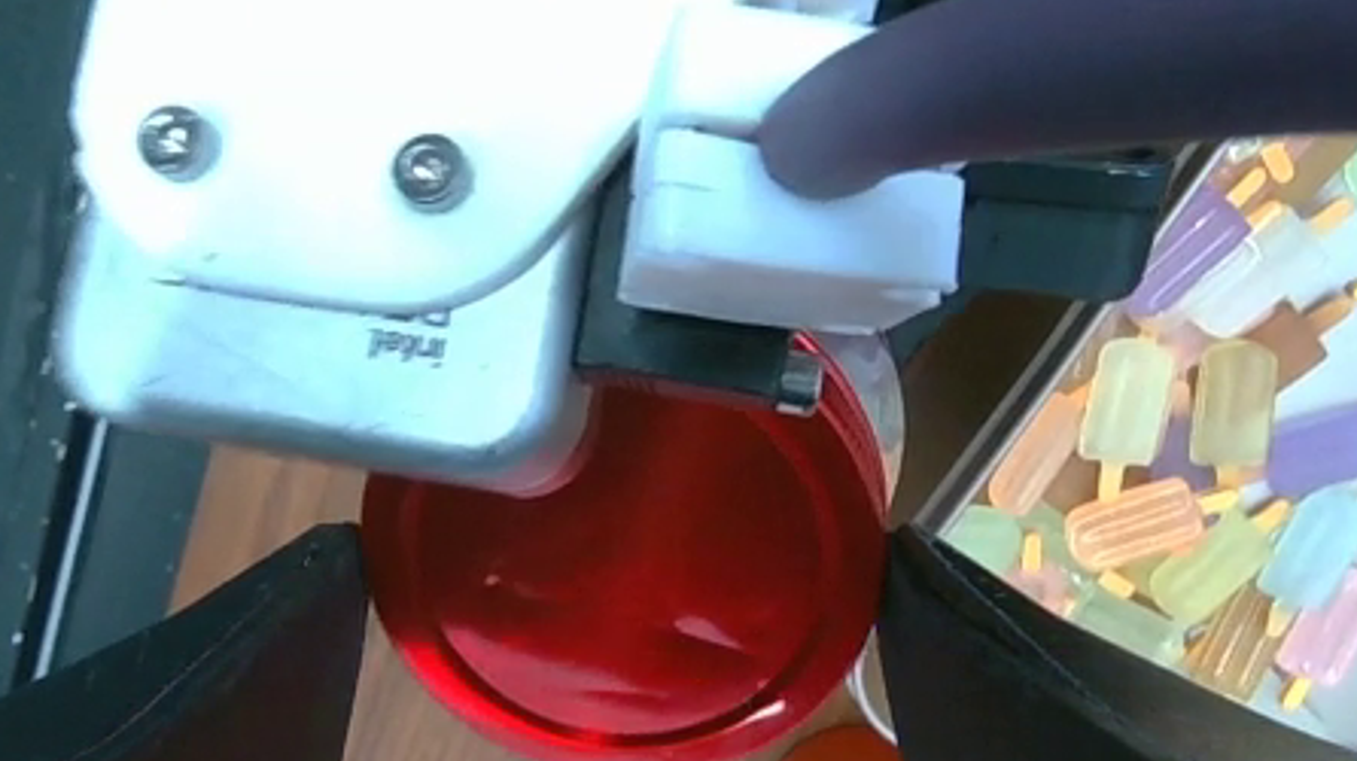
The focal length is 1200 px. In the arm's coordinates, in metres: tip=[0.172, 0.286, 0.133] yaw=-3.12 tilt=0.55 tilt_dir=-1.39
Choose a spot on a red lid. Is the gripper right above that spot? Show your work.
Red lid: at (637, 622)
Going straight down, the gripper lands at: (612, 549)
Gap right in the image ~ 0.004 m
Gap up in the image ~ -0.004 m
Image right, in the arm's axes = (cos(yaw), sin(yaw)) = (cos(-3.12), sin(-3.12)) = (-1.000, -0.022)
Image up, in the arm's axes = (-sin(yaw), cos(yaw)) = (0.022, -1.000)
Move = gap right * image right + gap up * image up = 0.004 * (-1.000, -0.022) + (-0.004) * (0.022, -1.000) = (-0.004, 0.004) m
Target = tip + move = (0.172, 0.286) + (-0.004, 0.004) = (0.168, 0.290) m
Distance to move = sqrt((-0.004)**2 + 0.004**2) = 0.006 m
Lined up (within 0.02 m)? 0.006 < 0.02, so yes
